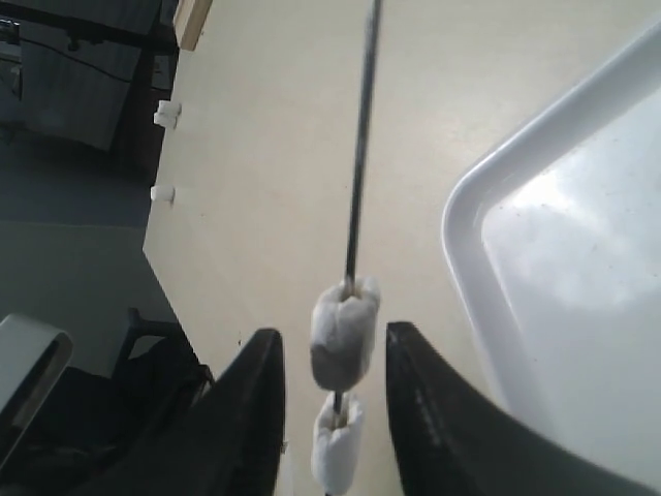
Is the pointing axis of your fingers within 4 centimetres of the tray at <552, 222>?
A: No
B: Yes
A

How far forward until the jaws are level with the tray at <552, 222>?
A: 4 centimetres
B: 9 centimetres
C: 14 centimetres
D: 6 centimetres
B

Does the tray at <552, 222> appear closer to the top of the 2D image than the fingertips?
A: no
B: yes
B

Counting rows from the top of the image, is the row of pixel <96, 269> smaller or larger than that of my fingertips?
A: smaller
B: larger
A

